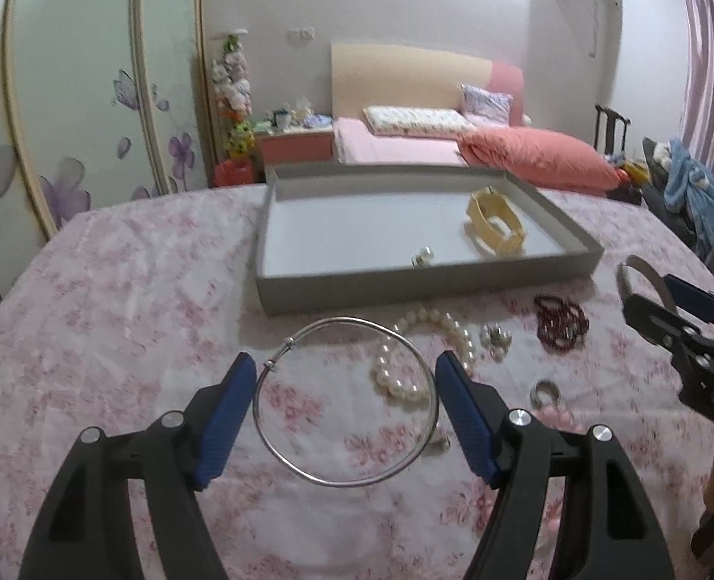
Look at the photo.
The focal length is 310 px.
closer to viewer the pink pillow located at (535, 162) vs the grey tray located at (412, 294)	grey tray
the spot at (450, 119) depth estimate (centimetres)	167.8
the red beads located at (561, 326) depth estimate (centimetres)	20.6
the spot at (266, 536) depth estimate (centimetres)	10.7
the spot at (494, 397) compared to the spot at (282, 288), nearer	spot at (494, 397)
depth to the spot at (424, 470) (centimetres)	13.7
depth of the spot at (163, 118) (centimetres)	115.0
